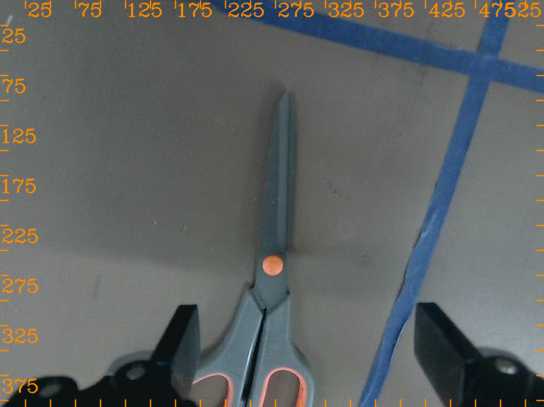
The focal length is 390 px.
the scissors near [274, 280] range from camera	18.1 centimeters
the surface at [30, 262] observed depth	17.5 centimeters
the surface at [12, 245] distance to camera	17.3 centimeters
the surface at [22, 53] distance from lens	15.5 centimeters
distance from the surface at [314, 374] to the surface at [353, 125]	12.1 centimeters
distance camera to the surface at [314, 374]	19.3 centimeters
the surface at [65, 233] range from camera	17.3 centimeters
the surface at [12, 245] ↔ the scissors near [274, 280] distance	11.7 centimeters
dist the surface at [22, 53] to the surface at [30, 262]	8.9 centimeters
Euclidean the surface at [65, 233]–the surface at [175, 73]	8.5 centimeters
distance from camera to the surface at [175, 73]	15.8 centimeters
